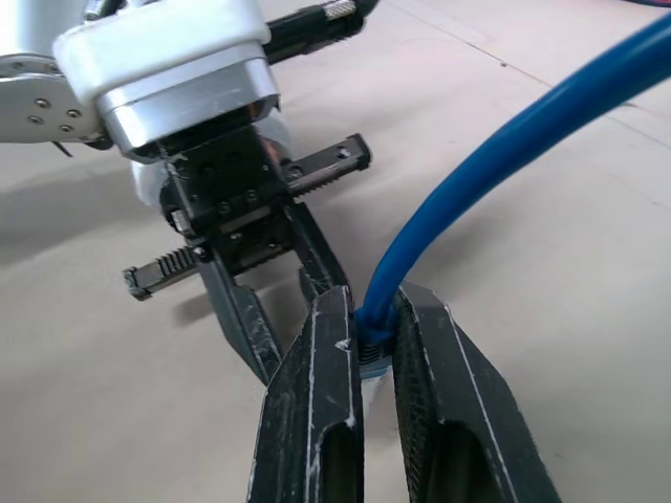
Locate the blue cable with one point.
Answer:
[472, 178]

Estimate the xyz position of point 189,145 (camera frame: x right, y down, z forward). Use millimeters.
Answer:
(-43, -32, 126)

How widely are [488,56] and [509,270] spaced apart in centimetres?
19.1

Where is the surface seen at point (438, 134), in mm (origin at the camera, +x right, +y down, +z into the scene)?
(63, -68, 239)

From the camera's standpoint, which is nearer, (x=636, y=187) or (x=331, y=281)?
(x=331, y=281)

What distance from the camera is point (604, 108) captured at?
0.168 ft

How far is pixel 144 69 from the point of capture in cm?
9.4

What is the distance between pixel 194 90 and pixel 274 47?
33mm

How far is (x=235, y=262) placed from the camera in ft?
0.509

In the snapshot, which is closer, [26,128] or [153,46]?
[153,46]

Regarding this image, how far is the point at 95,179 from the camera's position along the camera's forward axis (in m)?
0.253

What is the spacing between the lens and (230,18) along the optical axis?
0.316 ft

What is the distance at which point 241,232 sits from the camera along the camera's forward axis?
153 mm

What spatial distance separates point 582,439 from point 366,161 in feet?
0.397

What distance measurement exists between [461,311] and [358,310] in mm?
95

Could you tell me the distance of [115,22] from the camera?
9.2 cm

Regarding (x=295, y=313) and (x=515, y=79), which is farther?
(x=515, y=79)

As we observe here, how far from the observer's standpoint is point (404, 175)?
0.219m
